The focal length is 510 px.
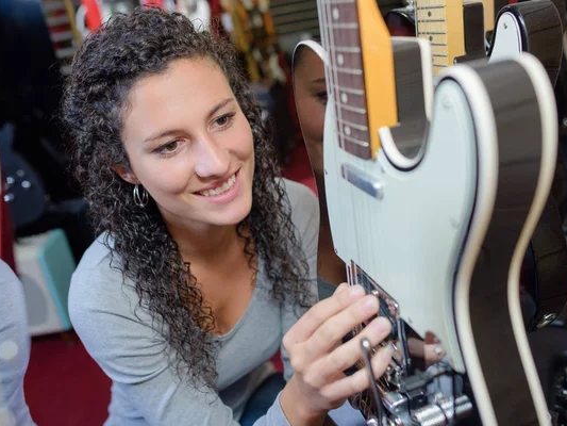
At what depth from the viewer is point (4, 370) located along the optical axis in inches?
22.5

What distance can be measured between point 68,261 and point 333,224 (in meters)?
1.52

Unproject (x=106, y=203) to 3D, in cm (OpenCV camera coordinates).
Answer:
(-28, -1, 81)

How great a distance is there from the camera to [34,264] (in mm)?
1710

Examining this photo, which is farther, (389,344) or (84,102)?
(84,102)

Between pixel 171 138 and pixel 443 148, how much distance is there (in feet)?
1.24

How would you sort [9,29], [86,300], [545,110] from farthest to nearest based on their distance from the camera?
[9,29], [86,300], [545,110]

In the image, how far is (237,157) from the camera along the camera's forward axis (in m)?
0.73

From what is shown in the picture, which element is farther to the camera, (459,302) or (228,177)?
(228,177)

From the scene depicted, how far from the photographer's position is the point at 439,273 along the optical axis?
441 millimetres

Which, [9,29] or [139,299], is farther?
[9,29]

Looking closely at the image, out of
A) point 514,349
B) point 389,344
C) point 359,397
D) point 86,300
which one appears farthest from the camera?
point 86,300

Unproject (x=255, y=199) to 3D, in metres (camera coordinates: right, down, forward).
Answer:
(-0.05, -0.02, 0.91)

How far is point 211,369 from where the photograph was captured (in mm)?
814

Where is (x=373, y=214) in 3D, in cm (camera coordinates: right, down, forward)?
(9, 0, 53)

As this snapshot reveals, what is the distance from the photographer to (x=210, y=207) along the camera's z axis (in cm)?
70

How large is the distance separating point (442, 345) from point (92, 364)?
1.08 meters

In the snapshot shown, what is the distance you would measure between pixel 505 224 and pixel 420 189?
0.24 feet

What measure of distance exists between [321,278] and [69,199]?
1.67 meters

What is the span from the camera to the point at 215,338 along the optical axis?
857 mm

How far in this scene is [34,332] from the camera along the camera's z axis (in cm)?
149

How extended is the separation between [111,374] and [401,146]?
587mm

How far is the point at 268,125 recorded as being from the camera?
3.30ft
